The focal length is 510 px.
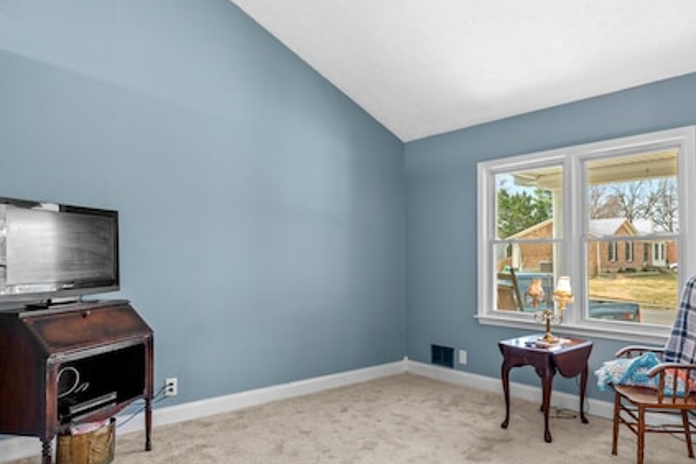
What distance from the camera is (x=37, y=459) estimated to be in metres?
3.07

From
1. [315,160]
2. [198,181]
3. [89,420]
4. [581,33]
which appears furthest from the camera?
[315,160]

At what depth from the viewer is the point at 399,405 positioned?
3.93 meters

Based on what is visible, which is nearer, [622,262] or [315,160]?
[622,262]

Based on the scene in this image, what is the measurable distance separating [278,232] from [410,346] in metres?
1.85

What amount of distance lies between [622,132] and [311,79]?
2.60 metres

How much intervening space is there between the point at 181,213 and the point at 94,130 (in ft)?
2.45

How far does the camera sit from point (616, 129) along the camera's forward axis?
3593 millimetres

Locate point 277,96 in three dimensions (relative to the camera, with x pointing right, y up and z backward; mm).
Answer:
(-572, 1124, -4382)

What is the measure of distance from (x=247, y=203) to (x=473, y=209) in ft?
6.54

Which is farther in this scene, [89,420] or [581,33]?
[581,33]

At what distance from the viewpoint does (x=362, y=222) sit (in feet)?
16.1

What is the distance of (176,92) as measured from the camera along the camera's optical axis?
3862mm

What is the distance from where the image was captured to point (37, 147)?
3.30 meters

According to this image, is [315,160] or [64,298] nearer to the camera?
[64,298]

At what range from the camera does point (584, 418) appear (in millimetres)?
3408

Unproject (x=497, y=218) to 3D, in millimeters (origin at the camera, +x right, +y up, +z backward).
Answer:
(1366, 124, -4523)

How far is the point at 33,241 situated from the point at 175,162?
1206 mm

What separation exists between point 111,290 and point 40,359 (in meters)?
0.73

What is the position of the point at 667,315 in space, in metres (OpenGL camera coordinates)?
(2.25, -0.58, -3.37)

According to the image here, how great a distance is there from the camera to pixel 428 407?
3869 mm

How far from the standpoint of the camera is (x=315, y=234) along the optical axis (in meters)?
4.57

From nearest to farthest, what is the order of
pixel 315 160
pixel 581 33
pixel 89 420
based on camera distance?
pixel 89 420, pixel 581 33, pixel 315 160
